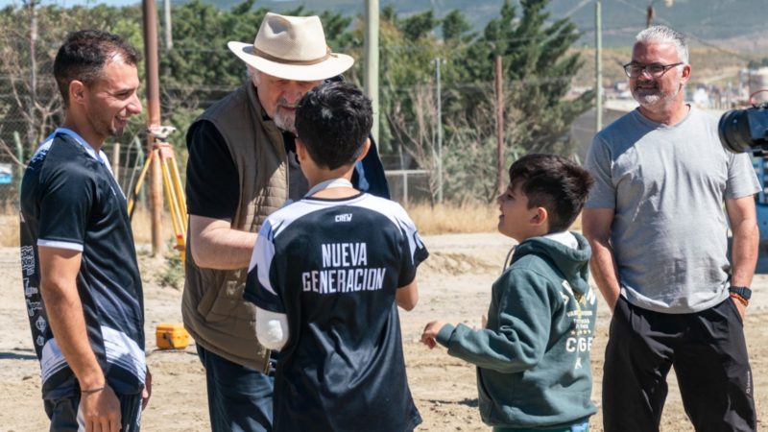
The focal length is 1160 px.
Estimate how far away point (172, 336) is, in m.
9.797
